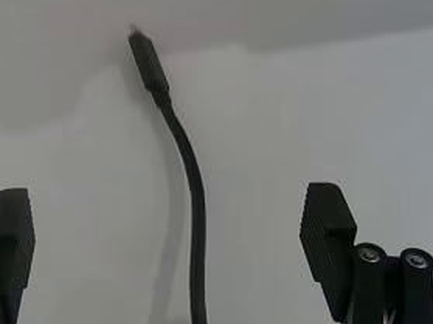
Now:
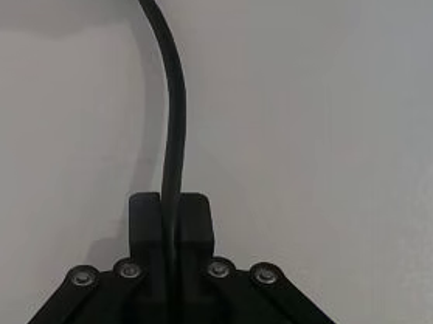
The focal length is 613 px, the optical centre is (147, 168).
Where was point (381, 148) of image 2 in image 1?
hidden
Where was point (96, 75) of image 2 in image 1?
[127, 182]
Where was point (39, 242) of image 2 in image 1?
out of view
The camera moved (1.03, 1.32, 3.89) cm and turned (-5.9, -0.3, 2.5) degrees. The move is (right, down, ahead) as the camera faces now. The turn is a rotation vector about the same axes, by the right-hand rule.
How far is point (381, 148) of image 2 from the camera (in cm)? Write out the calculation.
Same point in image 1: hidden, so can't triangulate
Depth by eye ~ 19.5 cm
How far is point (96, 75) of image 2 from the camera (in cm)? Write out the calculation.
Same point in image 1: (127, 182)
Lens distortion: small
With the camera's turn undone = (127, 182) rotated by (5.9, 0.3, -2.5) degrees = (129, 120)
Disparity in y = 120 - 75 = 45 px
Pixels from centre = 120 - 168 = -48 px
Depth = (focal length * move down - pixels from centre * move ahead) / disparity = (613 * 1.32 - (-48) * 3.89) / 45 = (809.16 - (-186.72)) / 45 = 995.88 / 45 = 22.1 cm
